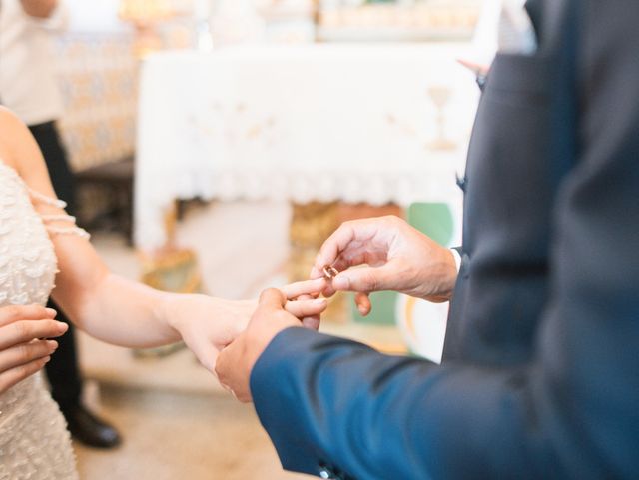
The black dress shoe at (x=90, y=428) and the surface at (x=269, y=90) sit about 120 cm from each other.
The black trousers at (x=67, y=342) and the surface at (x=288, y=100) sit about 102 cm from each other.
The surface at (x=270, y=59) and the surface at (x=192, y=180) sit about 46 cm from each other.
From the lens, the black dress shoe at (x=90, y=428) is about 335 cm away.
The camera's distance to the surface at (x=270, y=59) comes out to 338 cm.
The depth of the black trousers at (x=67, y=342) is 331 cm.
